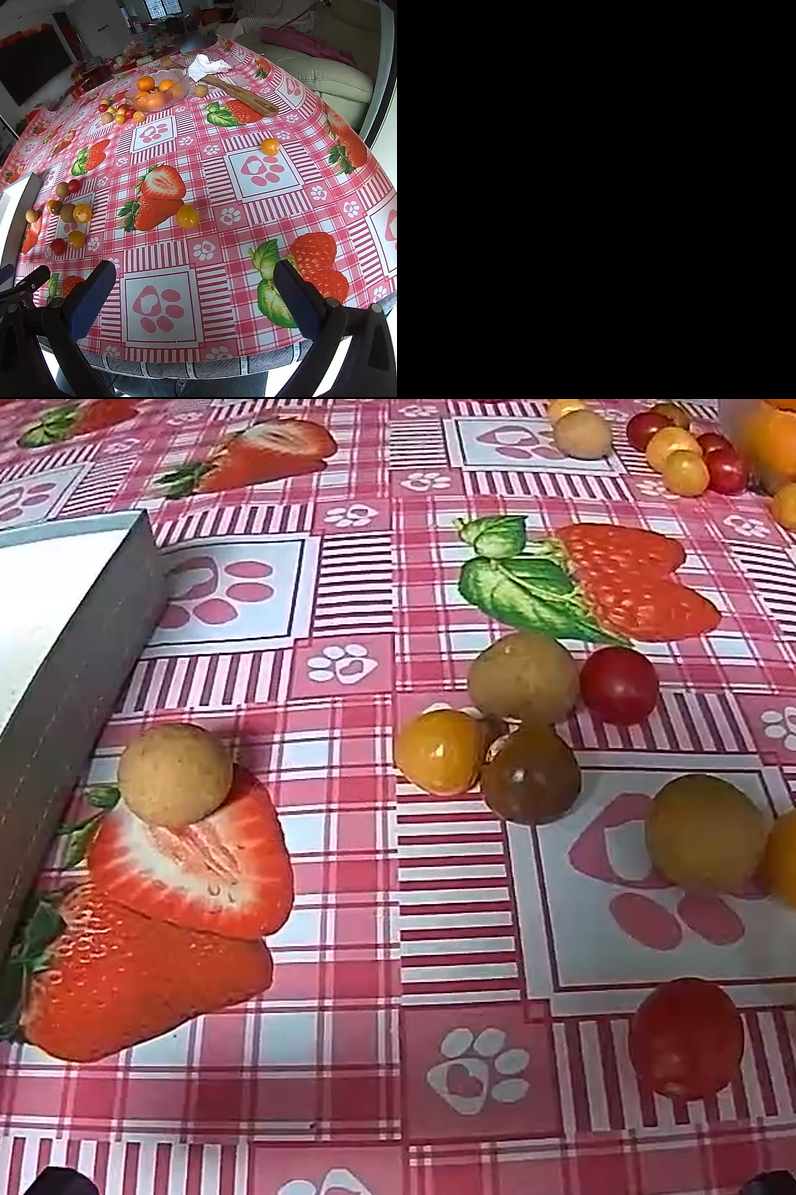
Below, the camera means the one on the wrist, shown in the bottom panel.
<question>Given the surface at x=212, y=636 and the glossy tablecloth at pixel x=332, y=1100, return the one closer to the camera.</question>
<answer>The glossy tablecloth at pixel x=332, y=1100</answer>
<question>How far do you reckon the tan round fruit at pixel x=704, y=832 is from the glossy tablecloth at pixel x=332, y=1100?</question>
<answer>About 0.094 m</answer>
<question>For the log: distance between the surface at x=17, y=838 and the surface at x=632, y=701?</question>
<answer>About 0.154 m</answer>
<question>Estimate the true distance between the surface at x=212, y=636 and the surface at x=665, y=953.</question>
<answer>About 0.165 m</answer>
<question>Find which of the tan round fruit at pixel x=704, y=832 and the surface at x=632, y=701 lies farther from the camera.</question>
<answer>The surface at x=632, y=701</answer>
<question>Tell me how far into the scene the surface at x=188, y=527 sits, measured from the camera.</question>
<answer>About 0.286 m</answer>
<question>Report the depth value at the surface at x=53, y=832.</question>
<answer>About 0.183 m</answer>
